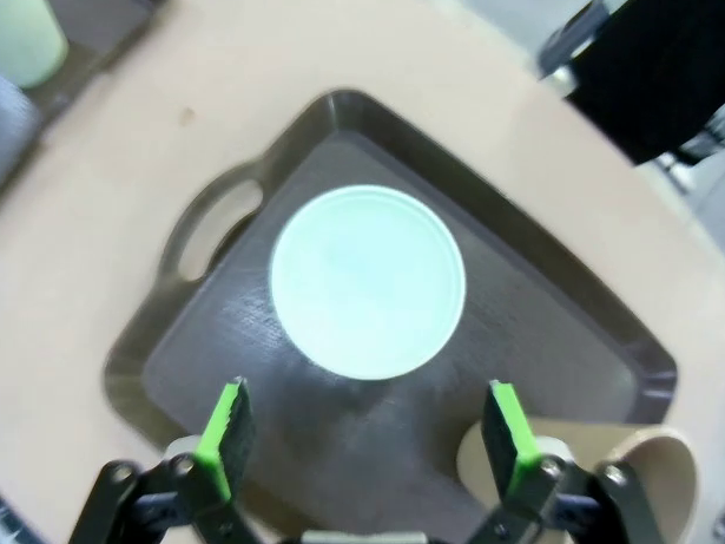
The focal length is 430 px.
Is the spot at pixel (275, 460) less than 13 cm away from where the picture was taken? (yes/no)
no
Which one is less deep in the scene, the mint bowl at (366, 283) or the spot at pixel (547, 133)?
mint bowl at (366, 283)
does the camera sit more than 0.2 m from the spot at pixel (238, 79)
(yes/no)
yes
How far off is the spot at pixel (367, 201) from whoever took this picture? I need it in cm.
25.1
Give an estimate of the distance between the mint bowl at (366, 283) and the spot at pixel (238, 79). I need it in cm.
20.5
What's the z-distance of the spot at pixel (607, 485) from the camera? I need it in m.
0.078
